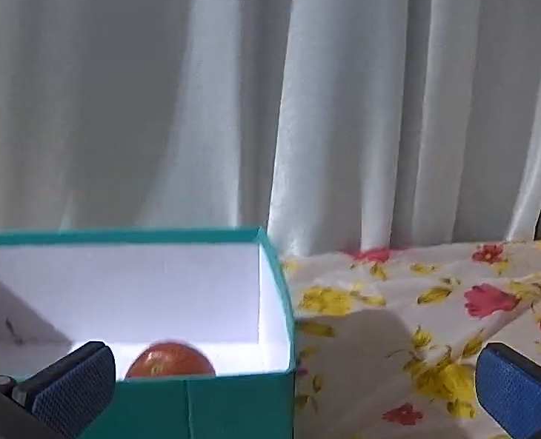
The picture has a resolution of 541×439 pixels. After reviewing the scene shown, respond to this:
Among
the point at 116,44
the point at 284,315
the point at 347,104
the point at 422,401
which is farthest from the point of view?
the point at 347,104

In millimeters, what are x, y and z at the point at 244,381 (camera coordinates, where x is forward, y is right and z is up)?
(261, -13, -79)

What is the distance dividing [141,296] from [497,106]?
500 mm

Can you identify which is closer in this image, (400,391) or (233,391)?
(233,391)

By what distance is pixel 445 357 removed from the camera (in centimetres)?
45.1

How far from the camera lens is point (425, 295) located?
1.869 ft

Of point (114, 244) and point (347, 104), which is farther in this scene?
point (347, 104)

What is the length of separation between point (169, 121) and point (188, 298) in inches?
9.00

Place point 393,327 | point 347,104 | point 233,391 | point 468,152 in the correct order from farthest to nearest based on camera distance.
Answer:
point 468,152 > point 347,104 > point 393,327 > point 233,391

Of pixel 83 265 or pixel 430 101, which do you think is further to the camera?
pixel 430 101

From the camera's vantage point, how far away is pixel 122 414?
0.259 meters

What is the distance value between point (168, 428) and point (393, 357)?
0.833 ft

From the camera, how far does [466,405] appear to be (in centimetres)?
39.7

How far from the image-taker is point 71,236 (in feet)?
1.449

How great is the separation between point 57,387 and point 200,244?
1.160ft

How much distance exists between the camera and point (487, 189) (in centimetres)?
70.5

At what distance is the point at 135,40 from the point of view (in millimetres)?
562

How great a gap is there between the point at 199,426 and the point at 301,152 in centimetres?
41.1

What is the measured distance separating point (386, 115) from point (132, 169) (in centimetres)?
29.6

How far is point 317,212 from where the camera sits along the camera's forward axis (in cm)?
65.5

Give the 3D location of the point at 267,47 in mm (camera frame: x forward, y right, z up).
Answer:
(592, -4, 191)

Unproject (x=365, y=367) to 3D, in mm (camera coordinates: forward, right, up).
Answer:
(450, 80, -125)

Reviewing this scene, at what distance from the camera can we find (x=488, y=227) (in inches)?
28.55
